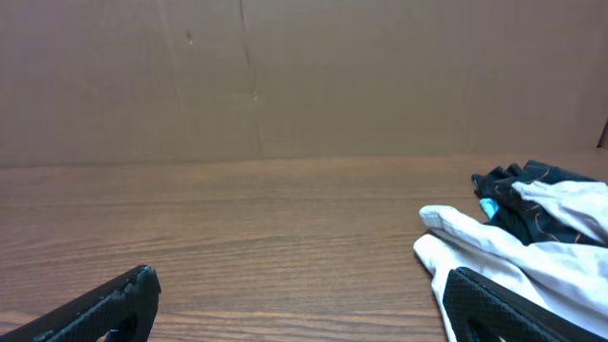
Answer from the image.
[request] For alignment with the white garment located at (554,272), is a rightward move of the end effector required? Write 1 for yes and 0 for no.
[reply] 1
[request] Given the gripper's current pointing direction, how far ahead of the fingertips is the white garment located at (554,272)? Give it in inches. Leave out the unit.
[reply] 5.3
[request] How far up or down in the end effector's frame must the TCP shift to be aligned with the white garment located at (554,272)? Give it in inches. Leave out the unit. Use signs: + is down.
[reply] 4.7
